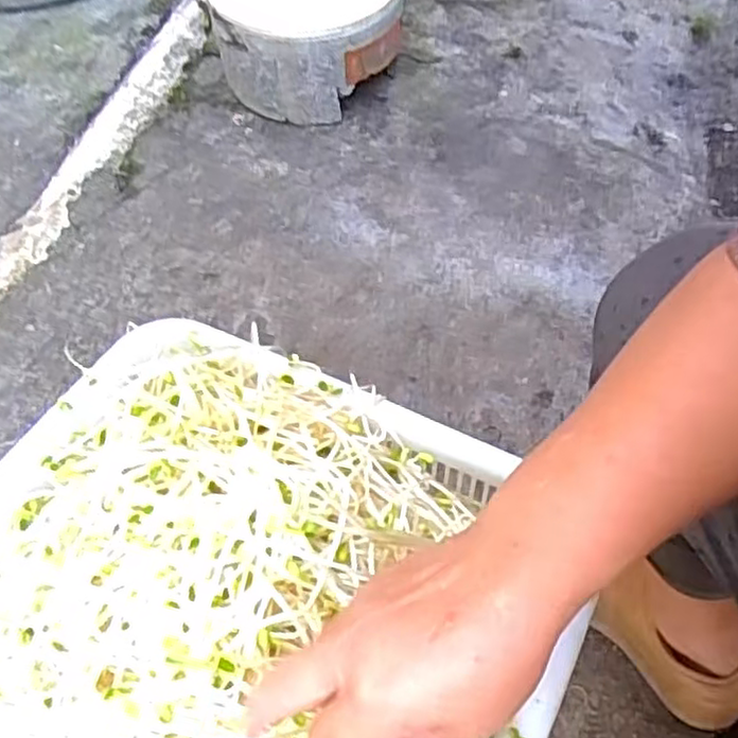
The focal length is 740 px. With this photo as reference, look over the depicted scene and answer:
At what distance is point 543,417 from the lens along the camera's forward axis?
0.872 meters

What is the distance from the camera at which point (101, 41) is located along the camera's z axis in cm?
140.5

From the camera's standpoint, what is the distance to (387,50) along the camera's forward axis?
3.896ft

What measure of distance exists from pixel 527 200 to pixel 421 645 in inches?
36.17

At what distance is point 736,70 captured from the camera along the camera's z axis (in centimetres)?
141.4

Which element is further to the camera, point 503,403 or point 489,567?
point 503,403

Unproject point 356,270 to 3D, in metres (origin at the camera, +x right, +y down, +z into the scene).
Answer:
(-0.014, -0.132, 1.014)

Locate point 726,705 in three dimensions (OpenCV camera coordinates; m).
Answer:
(0.315, 0.296, 0.618)

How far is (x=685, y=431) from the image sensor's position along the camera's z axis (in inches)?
10.72

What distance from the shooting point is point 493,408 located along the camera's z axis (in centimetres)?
87.4

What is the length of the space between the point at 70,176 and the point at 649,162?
912 millimetres

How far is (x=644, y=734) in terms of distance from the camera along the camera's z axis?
649 millimetres

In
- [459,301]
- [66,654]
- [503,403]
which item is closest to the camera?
[66,654]

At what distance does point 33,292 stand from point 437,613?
2.896ft

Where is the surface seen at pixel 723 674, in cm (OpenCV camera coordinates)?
(31.1, 26.8, 61.7)

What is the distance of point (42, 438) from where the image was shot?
473 millimetres

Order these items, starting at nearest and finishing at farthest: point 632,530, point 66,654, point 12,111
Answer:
point 632,530 < point 66,654 < point 12,111

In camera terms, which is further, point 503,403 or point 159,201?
point 159,201

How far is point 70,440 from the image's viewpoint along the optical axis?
46.2 centimetres

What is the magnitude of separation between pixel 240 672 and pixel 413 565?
0.369 feet

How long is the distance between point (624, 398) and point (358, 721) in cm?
16.1

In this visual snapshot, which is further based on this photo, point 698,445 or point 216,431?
point 216,431
